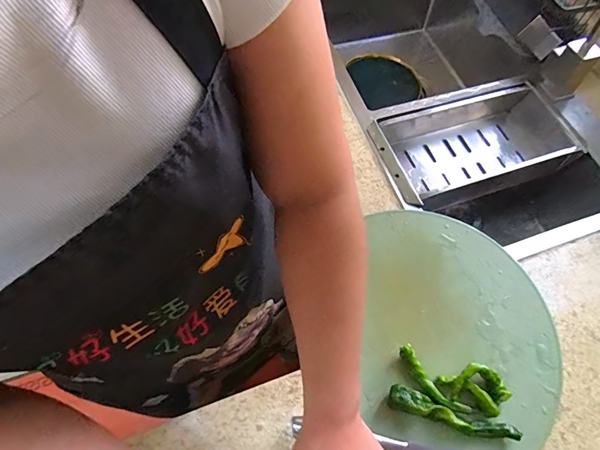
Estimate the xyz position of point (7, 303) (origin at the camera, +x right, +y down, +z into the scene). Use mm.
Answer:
(-120, 33, 172)

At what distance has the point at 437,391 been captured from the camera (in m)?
0.439

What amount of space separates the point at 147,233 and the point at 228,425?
327 mm

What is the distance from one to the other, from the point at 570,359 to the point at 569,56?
0.497 m

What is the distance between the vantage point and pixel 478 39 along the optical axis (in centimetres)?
84.2

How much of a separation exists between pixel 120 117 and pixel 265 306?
306 mm

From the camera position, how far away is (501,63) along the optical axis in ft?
2.625

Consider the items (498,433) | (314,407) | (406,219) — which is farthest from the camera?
(406,219)

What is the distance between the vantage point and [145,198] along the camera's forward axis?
7.21 inches

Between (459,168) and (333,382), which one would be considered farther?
(459,168)

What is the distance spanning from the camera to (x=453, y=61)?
93.6cm

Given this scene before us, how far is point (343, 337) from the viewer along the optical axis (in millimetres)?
310

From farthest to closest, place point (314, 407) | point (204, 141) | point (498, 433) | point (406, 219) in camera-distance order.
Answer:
point (406, 219)
point (498, 433)
point (314, 407)
point (204, 141)

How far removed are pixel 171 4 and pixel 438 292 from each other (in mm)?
456

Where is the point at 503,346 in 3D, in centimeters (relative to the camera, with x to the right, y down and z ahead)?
(25.9, 15.4, 47.2)

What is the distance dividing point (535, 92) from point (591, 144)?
0.440ft

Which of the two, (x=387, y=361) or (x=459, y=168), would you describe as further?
(x=459, y=168)

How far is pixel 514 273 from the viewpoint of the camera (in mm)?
517

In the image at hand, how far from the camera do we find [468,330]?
483 mm

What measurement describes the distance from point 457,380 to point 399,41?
0.935 meters

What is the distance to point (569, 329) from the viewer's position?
0.482 metres

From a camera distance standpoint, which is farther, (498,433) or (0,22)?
(498,433)

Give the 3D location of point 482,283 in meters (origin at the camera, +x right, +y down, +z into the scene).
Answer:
(0.252, 0.080, 0.513)
